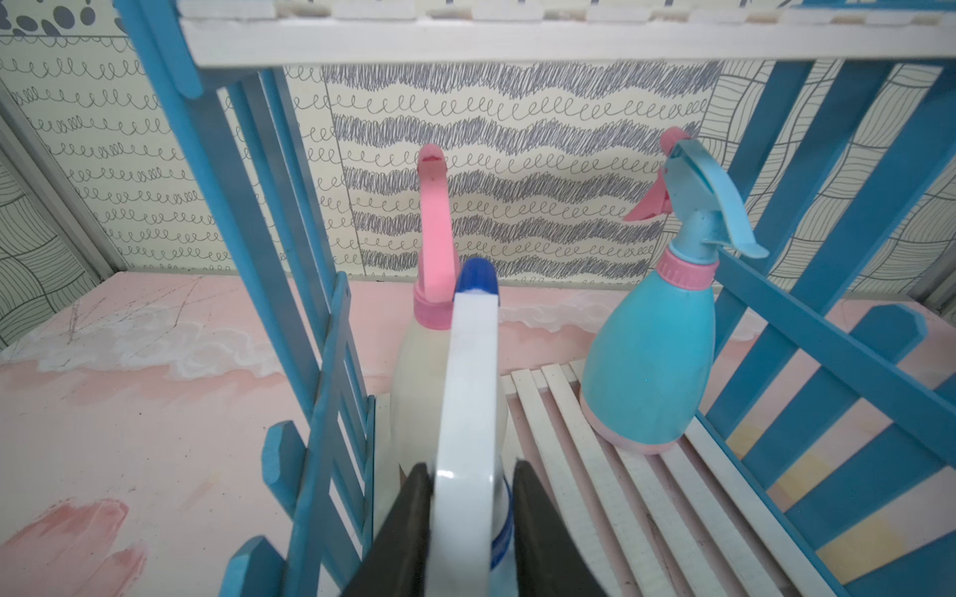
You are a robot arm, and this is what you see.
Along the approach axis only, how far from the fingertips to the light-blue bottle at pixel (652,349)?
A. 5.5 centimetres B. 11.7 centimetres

B

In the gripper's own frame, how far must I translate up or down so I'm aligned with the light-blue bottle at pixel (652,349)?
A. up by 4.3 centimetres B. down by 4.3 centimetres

B

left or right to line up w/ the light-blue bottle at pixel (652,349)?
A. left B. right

B

